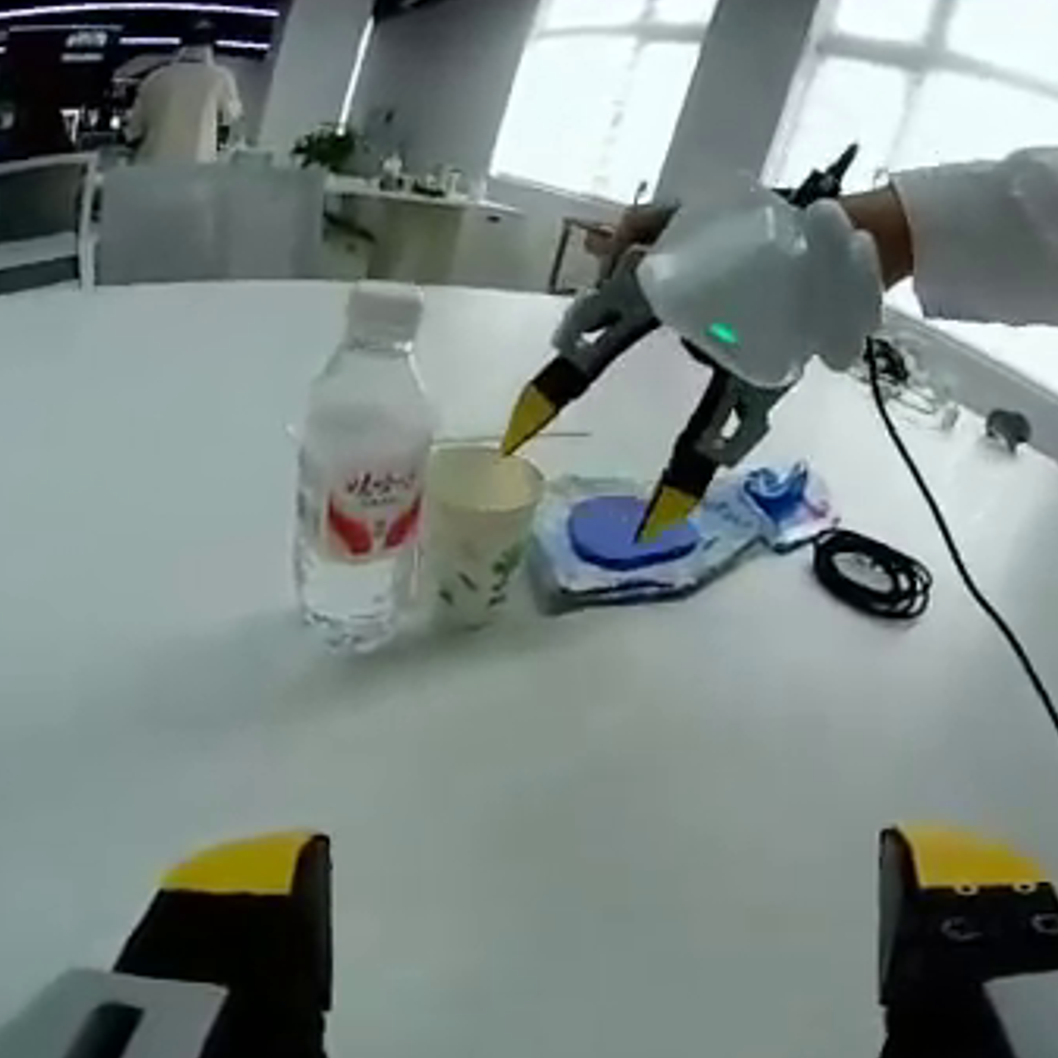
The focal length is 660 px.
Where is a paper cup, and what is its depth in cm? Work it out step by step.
Location: (485, 494)
Opposite edges: (476, 627), (487, 452)
Size in the image = sqrt((487 - 476)^2 + (627 - 452)^2) = 175 px
True size: about 9.5 cm
Depth = focal length * true size / size in the image = 660 * 9.5 / 175 = 35.8 cm
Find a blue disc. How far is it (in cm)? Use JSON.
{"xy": [604, 522], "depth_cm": 47.6}
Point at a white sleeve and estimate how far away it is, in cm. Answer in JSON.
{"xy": [1015, 240], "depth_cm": 22.9}
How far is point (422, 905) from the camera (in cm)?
21.4
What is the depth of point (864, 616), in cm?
49.0
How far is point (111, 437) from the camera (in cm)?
40.6
